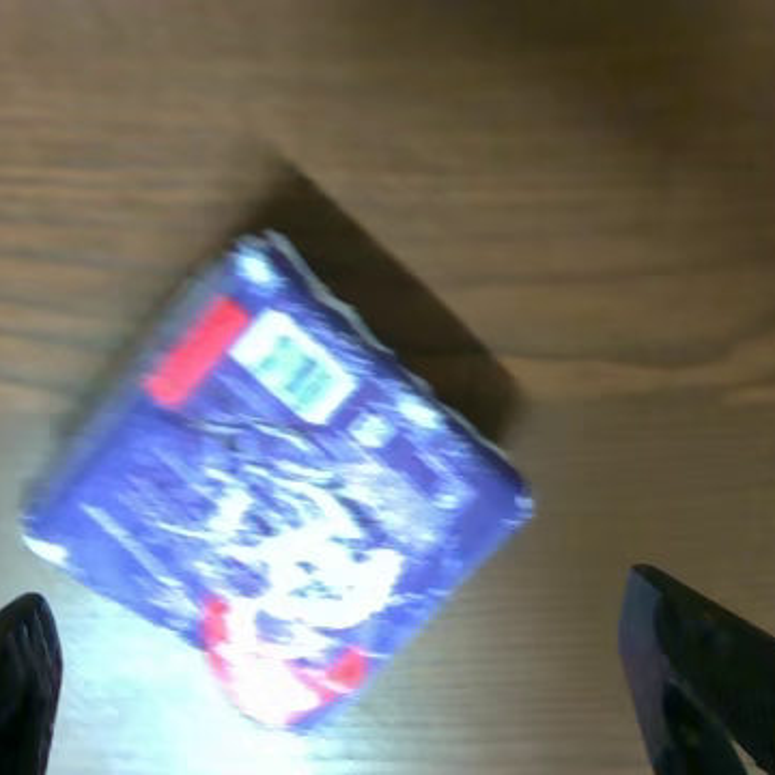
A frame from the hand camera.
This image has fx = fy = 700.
The width of the purple packet near (274, 498) is 12 centimetres.
The true width of the white barcode near (274, 351) is 2 centimetres.
The camera sees the purple packet near (274, 498) at a depth of 22 centimetres.
